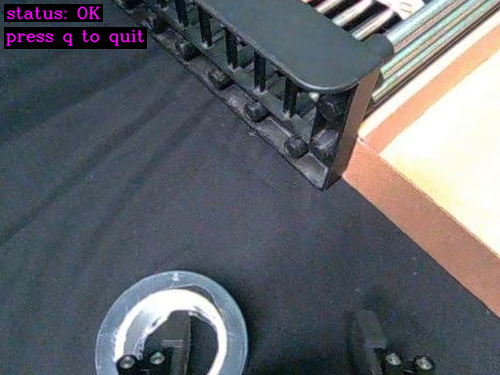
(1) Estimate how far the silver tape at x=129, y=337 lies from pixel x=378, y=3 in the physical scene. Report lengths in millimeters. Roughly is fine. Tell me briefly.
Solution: It comes to 246 millimetres.
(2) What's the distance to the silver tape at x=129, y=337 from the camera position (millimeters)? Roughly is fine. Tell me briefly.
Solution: It's roughly 177 millimetres from the lens.
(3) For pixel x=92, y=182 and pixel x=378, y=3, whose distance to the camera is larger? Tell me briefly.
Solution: The more distant is pixel x=378, y=3.
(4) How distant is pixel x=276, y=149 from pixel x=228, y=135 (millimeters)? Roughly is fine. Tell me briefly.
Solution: Close to 29 millimetres.
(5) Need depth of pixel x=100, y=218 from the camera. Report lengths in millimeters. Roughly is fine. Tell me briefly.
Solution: Looks like 221 millimetres.
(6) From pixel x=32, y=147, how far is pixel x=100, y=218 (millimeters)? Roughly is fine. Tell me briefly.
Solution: The distance is about 64 millimetres.
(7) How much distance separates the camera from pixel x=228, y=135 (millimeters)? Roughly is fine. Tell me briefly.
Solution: Depth: 244 millimetres.
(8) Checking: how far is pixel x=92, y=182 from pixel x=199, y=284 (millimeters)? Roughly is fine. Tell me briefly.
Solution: approx 92 millimetres
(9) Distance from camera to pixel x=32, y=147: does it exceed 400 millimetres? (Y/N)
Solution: N
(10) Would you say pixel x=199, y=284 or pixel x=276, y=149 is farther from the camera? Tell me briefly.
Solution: Probably pixel x=276, y=149.
